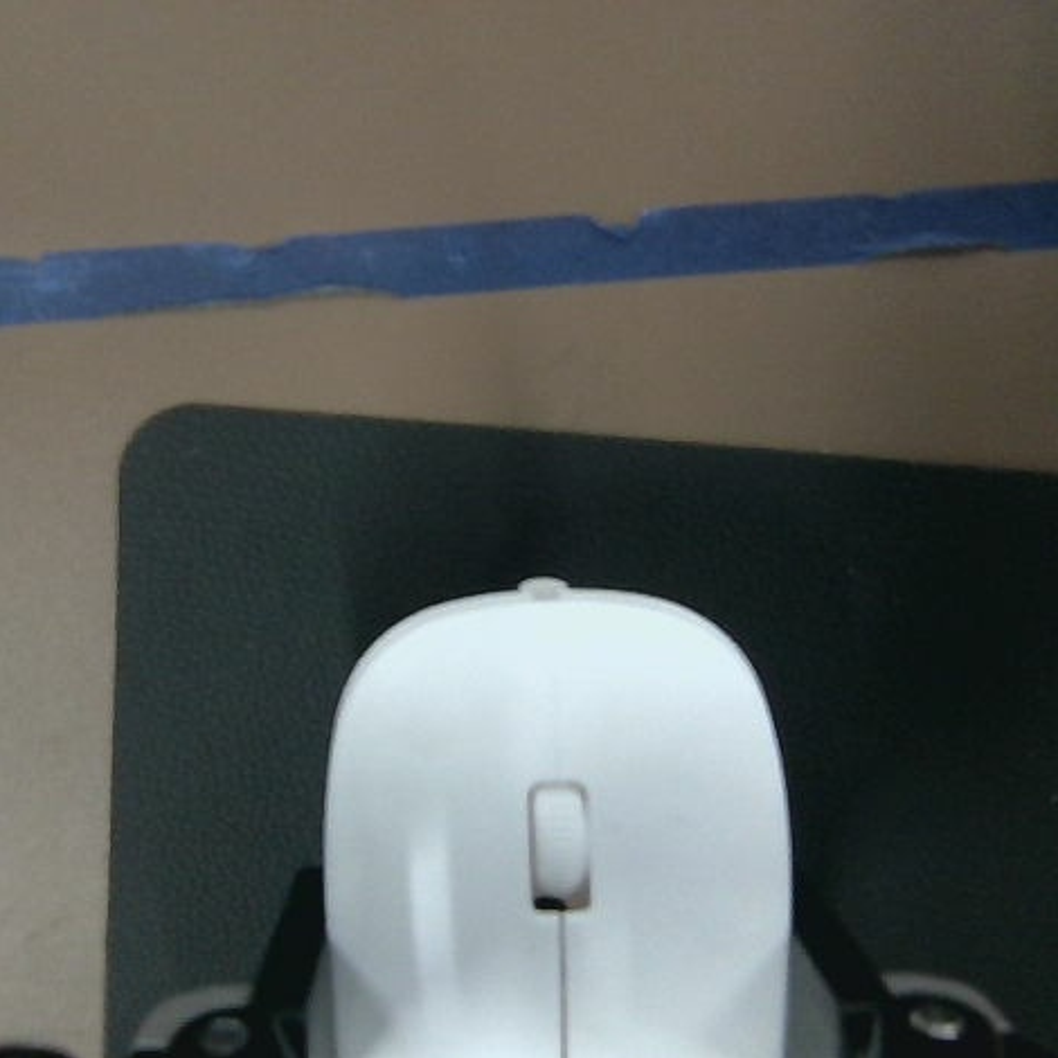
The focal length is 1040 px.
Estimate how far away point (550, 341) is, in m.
0.15
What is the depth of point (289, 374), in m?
0.15
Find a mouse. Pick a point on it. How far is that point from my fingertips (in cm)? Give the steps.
Where the fingertips would meet: at (547, 924), depth ≈ 16.0 cm
Mouse: at (557, 800), depth ≈ 12.9 cm
Ahead = object depth − fingertip depth = 12.9 − 16.0 = -3.1 cm
Right of the fingertips ≈ -0.1 cm
Down from the fingertips ≈ -2.7 cm
Total distance = √(ahead² + right² + down²) = √((-3.1)² + (-0.1)² + (-2.7)²) = 4.1 cm
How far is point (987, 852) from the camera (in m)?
0.17
